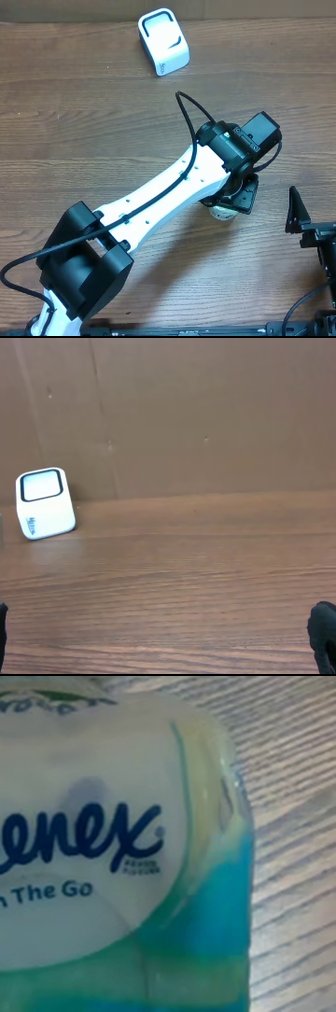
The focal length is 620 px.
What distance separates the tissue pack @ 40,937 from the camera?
2.6 in.
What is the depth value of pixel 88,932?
2.7 in.
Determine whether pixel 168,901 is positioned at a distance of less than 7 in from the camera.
Yes.
